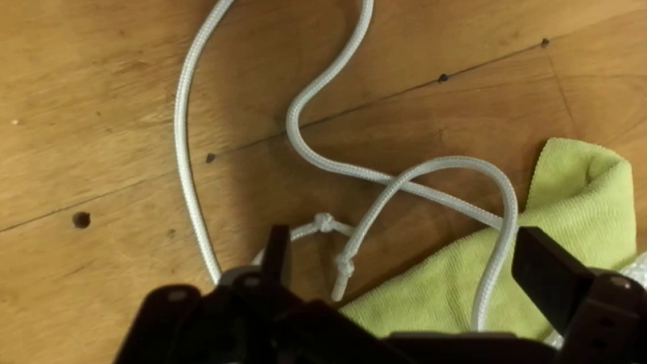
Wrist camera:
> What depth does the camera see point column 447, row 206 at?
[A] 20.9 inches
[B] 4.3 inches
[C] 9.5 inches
C
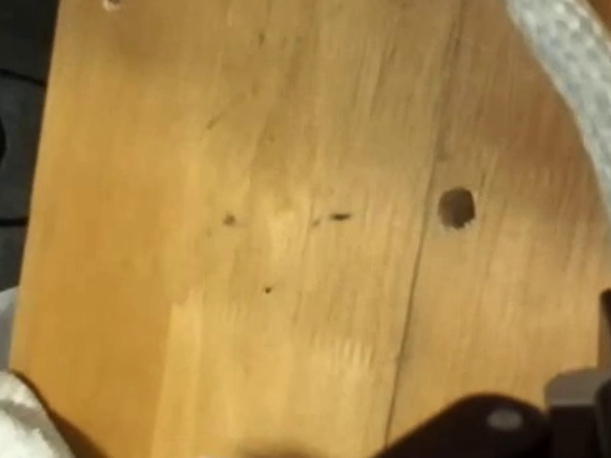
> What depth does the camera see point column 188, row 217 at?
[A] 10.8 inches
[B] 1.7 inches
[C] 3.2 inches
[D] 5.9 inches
A
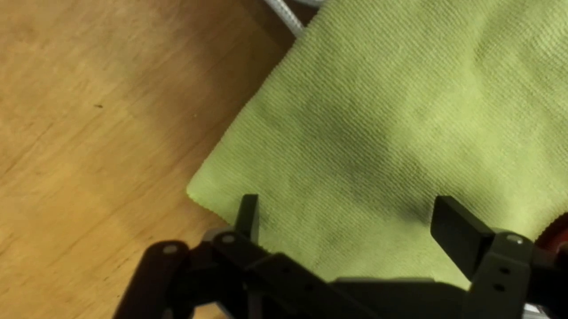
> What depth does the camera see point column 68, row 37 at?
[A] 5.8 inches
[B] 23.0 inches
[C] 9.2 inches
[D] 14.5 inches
A
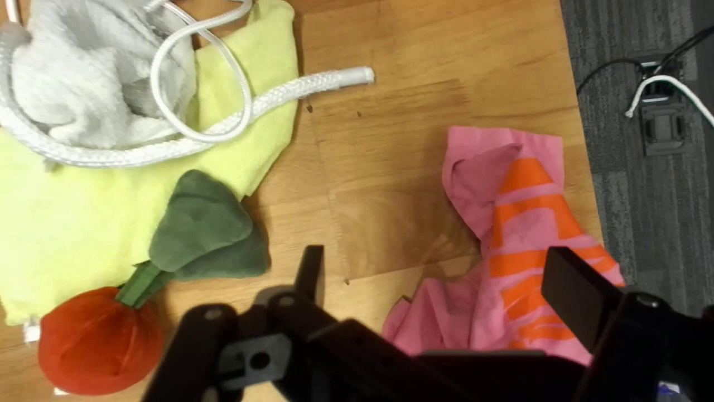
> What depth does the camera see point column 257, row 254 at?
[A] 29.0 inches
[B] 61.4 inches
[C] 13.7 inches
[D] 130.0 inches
C
